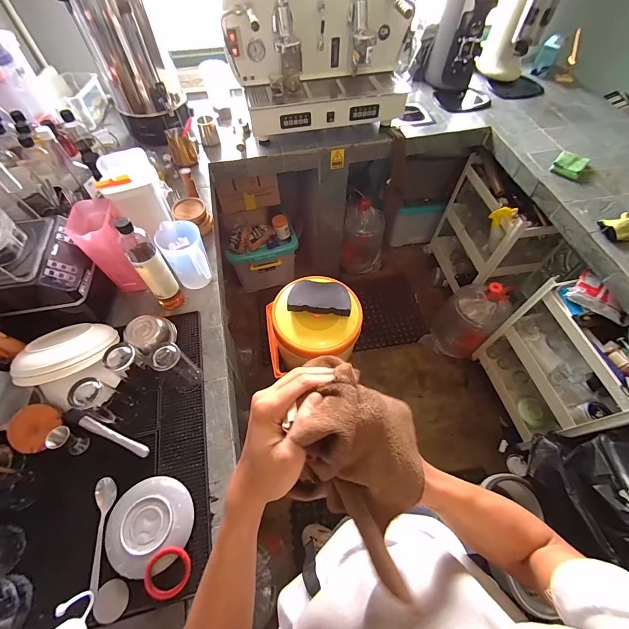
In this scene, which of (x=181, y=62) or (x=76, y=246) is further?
(x=181, y=62)

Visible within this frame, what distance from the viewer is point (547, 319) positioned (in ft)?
5.066

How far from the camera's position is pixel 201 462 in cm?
66.4

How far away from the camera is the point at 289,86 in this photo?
1203 mm

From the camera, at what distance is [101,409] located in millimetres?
672

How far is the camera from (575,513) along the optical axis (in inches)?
43.38

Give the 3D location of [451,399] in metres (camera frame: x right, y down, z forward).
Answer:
(0.787, 0.484, 1.784)

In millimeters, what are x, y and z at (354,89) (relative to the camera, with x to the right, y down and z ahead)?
(171, -960, 1326)

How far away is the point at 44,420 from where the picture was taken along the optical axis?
0.682 metres

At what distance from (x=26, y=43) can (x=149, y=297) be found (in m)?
1.440

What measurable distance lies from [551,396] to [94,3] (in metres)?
2.188

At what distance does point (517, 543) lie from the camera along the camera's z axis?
0.373 m

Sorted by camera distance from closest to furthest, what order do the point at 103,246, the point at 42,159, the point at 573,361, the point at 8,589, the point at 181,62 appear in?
the point at 8,589 < the point at 103,246 < the point at 42,159 < the point at 181,62 < the point at 573,361

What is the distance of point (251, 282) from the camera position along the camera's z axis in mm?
2074

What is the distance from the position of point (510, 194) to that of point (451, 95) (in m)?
0.691

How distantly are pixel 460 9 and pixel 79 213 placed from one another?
1.742 m

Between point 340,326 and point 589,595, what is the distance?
78.0 centimetres

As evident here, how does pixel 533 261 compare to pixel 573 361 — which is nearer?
pixel 573 361

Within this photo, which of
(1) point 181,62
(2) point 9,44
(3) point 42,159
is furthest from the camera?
(1) point 181,62

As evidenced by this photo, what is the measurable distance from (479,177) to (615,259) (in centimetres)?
82.2

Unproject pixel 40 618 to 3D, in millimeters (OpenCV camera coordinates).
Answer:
(-487, 539, 553)

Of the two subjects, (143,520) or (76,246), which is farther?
(76,246)

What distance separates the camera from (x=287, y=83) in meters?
1.195
